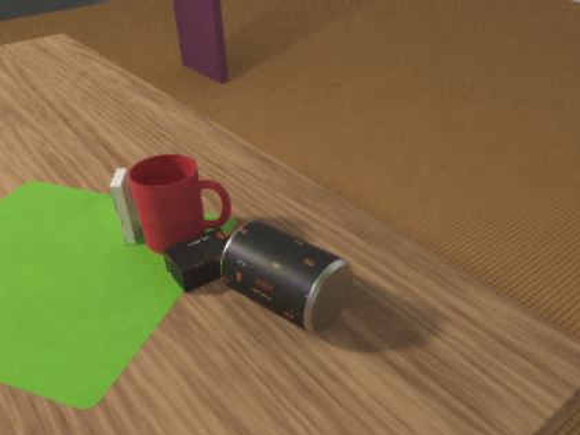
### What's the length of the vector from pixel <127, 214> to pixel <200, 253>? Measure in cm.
About 10.7 cm.

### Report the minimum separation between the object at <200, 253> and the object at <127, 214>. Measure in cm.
About 6.8 cm.

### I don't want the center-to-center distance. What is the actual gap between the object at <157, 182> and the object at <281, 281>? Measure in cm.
About 6.0 cm.

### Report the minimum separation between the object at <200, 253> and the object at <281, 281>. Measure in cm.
About 1.7 cm.

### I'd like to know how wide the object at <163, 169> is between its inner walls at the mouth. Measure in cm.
About 7.1 cm.

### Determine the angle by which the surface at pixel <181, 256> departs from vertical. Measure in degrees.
About 89°.

